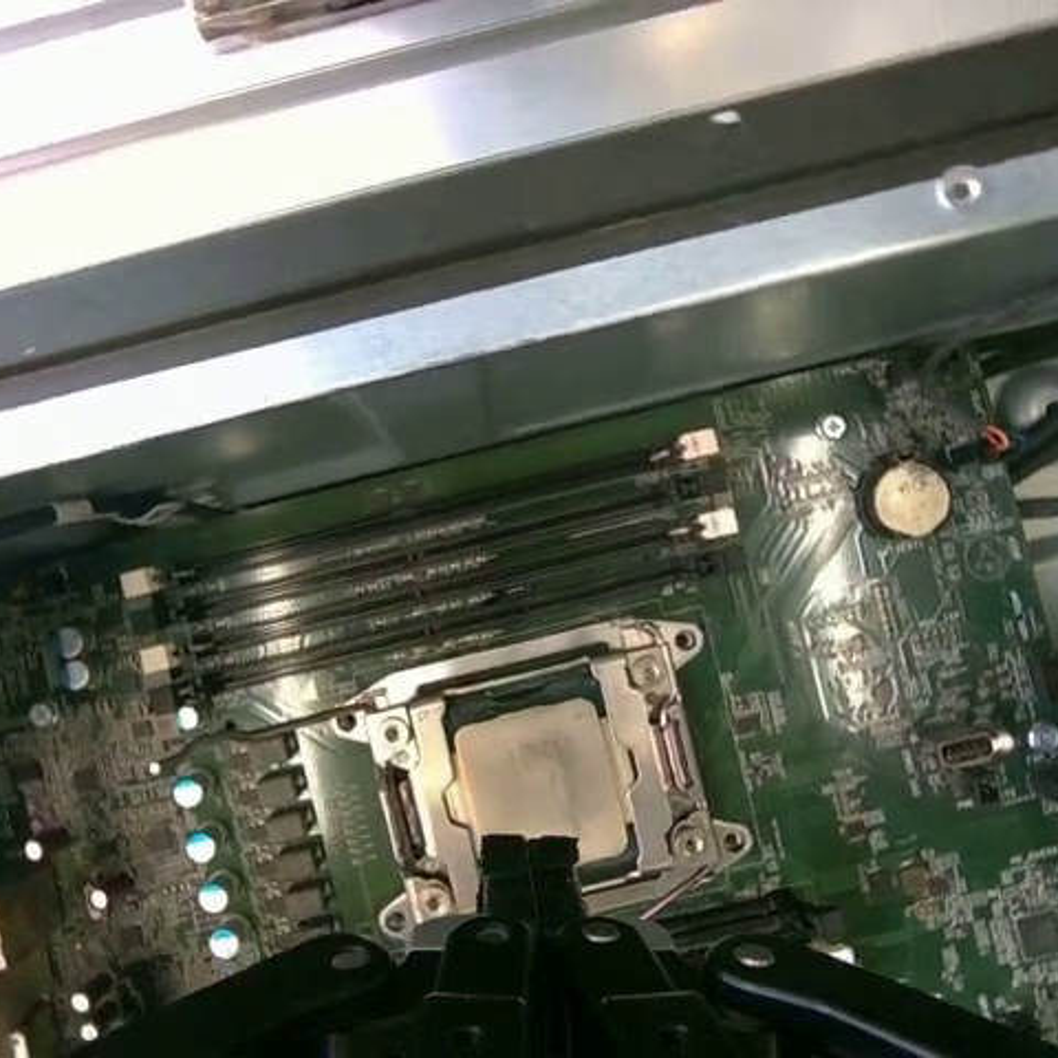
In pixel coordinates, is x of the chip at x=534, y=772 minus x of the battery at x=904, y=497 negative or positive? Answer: negative
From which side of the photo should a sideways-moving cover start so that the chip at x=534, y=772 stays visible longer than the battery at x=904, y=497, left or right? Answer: right
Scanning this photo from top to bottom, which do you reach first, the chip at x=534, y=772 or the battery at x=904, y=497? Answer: the battery
